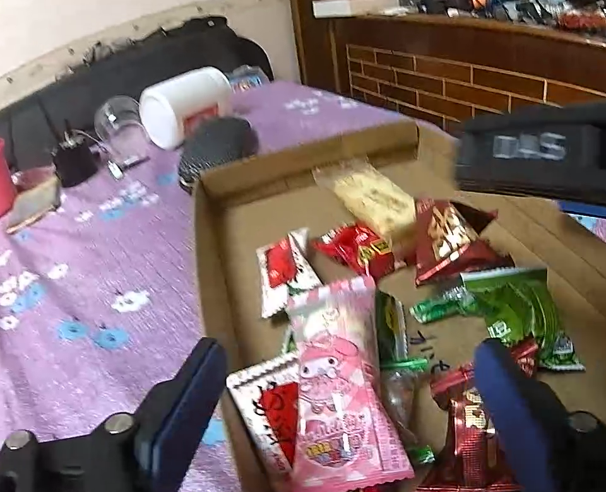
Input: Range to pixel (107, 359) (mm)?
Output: approximately 209 millimetres
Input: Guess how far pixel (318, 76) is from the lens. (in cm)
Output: approximately 157.5 centimetres
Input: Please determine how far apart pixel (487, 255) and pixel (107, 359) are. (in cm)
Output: approximately 22.4 centimetres
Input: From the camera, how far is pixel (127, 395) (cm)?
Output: approximately 18.7 centimetres
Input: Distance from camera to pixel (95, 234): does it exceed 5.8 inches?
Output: yes
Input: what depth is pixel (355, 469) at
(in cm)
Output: approximately 11.0 centimetres
